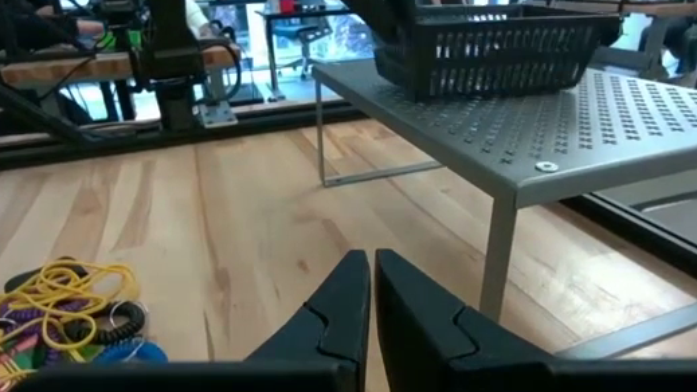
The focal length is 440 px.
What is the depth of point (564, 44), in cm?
29.7
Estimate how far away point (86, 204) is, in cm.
49.1
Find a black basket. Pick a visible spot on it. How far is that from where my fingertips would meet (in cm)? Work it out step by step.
Where the fingertips would meet: pixel (380, 276), depth: about 10.9 cm
Black basket: pixel (505, 50), depth: about 29.1 cm
Forward = object depth - fingertip depth = 29.1 - 10.9 = 18.2 cm
Right of the fingertips: about 10.1 cm
Down from the fingertips: about -12.0 cm
Distance = sqrt(forward^2 + right^2 + down^2) = sqrt(18.2^2 + 10.1^2 + (-12.0)^2) = 24.0 cm
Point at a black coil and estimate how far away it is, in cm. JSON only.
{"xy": [126, 309], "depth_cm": 31.8}
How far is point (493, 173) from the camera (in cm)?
19.6
